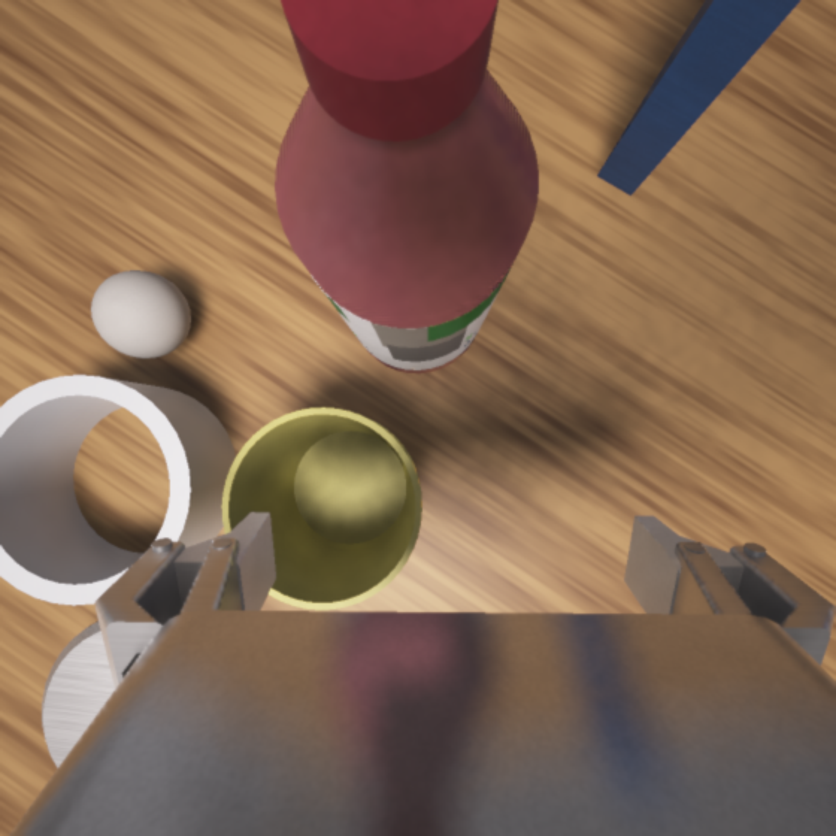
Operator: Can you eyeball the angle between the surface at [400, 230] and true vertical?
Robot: Approximately 29 deg
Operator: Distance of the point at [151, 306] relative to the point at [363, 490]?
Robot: Approximately 12.4 cm
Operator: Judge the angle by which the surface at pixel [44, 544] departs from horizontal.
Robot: Approximately 90 deg
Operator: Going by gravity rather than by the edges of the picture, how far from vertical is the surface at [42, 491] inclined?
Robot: Approximately 0 deg
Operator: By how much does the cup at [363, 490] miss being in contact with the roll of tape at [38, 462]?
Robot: Approximately 2.3 cm
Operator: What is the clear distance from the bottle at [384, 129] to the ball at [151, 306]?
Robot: Approximately 7.4 cm
